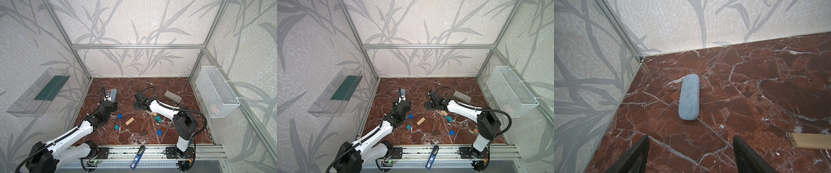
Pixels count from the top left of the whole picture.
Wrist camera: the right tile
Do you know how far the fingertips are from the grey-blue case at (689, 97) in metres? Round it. 0.20 m
